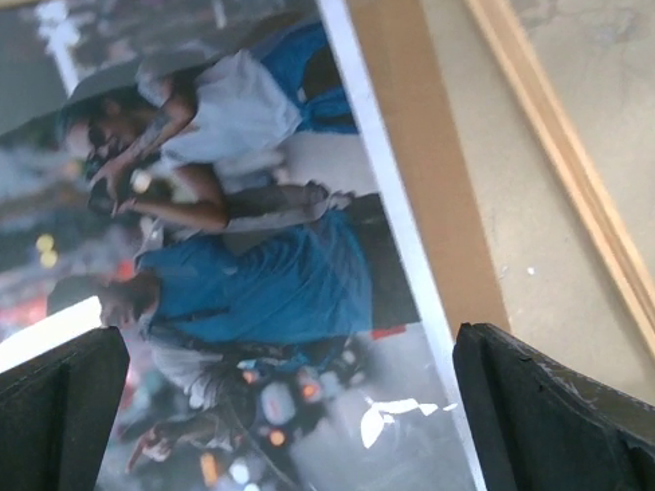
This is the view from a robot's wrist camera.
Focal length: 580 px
<question>How far does the camera sit from the spot at pixel (200, 392)?
(A) 34.2 centimeters
(B) 16.8 centimeters</question>
<answer>(A)</answer>
<question>Who is nearer to the camera, the spot at pixel (27, 395) or the spot at pixel (365, 353)?
(A) the spot at pixel (27, 395)
(B) the spot at pixel (365, 353)</question>
<answer>(A)</answer>
<question>The spot at pixel (573, 318) or the spot at pixel (257, 187), farther from camera?
(A) the spot at pixel (257, 187)
(B) the spot at pixel (573, 318)</question>
<answer>(B)</answer>
<question>How far is the spot at pixel (200, 392) located from the spot at pixel (573, 318)?
(A) 26.4 centimeters
(B) 13.2 centimeters
(C) 37.2 centimeters
(D) 18.7 centimeters</question>
<answer>(A)</answer>
<question>So how far is the spot at pixel (407, 476) from the spot at pixel (365, 353)?
(A) 14.3 centimeters
(B) 3.1 centimeters
(C) 8.6 centimeters
(D) 5.2 centimeters</question>
<answer>(C)</answer>
